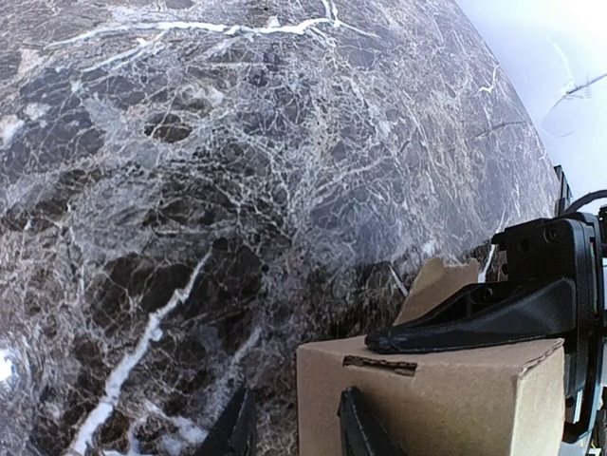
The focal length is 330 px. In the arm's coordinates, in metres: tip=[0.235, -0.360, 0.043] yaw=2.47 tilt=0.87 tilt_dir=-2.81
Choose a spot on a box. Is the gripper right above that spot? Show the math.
Box: at (491, 401)
Going straight down, the gripper lands at: (260, 386)
Error right in the image ≈ 0.015 m
Error up in the image ≈ 0.005 m, ignoring height (the point only appears below the landing spot because of the viewpoint)
Image right, in the arm's axes = (cos(yaw), sin(yaw)) = (cos(2.47), sin(2.47)) = (-0.783, 0.622)
Image up, in the arm's axes = (-sin(yaw), cos(yaw)) = (-0.622, -0.783)
Move = error right × image right + error up × image up = 0.015 × (-0.783, 0.622) + 0.005 × (-0.622, -0.783) = (-0.015, 0.005) m
Target = tip + move = (0.235, -0.360) + (-0.015, 0.005) = (0.220, -0.355) m
Distance to move = √((-0.015)² + 0.005²) = 0.016 m
Lined up (within 0.02 m)? 0.016 < 0.02, so yes
